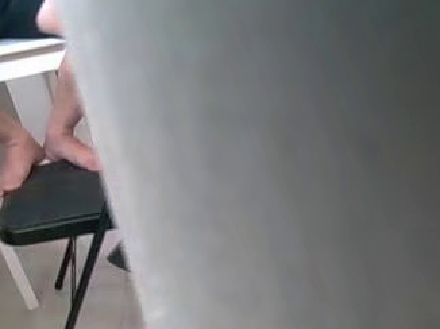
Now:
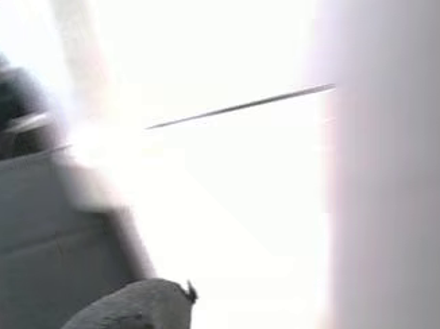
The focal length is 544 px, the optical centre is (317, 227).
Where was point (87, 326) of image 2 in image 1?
on the gripper
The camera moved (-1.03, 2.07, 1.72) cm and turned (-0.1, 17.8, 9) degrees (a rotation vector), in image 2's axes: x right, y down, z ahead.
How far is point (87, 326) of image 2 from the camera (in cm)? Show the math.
Match in image 1: it moves with the camera, so can't triangulate
Depth ~ 7.9 cm
